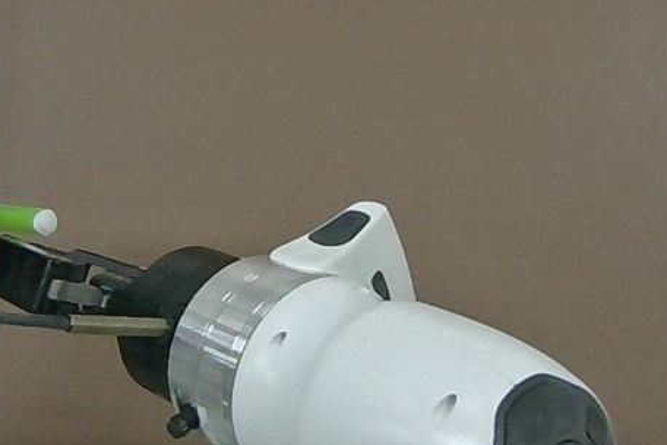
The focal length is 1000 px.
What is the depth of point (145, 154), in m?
0.883
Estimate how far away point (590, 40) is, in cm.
89.8
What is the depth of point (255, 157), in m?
0.880
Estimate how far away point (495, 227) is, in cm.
87.7
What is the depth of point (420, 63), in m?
0.894
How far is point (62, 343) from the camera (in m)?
0.853
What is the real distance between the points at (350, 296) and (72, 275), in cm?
14.8
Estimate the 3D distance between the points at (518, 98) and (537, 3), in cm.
8.9
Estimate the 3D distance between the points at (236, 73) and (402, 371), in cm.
57.6
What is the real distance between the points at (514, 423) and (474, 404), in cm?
1.4
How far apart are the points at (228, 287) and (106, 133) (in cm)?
49.3
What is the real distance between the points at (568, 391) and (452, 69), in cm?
56.8
